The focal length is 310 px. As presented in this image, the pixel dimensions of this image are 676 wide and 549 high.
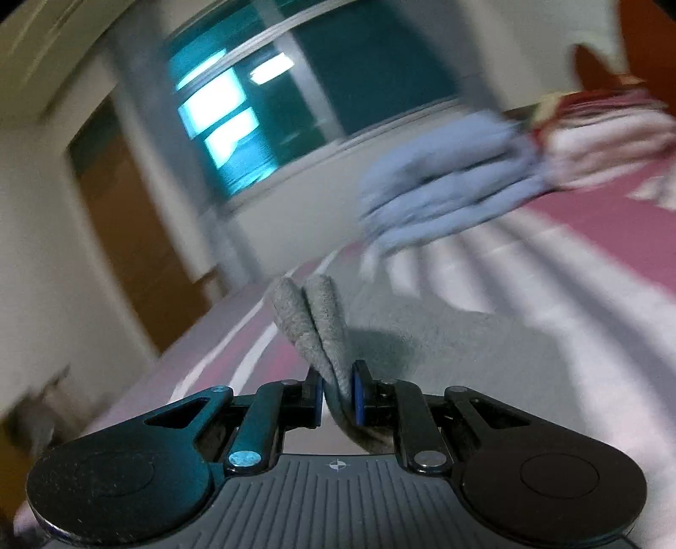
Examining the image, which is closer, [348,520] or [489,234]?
[348,520]

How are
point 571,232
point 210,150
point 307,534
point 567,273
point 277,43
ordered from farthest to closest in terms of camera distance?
point 210,150
point 277,43
point 571,232
point 567,273
point 307,534

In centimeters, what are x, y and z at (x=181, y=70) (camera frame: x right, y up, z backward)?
(-109.2, 153.9, -157.7)

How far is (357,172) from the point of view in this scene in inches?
65.01

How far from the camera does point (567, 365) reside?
24.0 centimetres

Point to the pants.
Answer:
(315, 325)

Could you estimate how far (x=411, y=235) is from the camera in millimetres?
809

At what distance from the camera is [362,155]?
1617mm

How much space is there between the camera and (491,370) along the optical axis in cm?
29.6

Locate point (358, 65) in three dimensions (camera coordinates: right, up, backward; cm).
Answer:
(11.2, 129.9, -146.2)

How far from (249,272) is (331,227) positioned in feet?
1.830

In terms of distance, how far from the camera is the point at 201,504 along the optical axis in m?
0.041

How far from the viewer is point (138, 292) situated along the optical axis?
2155 millimetres

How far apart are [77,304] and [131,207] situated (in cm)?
88.6

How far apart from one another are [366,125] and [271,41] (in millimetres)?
838

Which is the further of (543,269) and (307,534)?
(543,269)

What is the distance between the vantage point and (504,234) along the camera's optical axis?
59.7 centimetres

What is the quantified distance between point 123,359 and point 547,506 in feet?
9.085
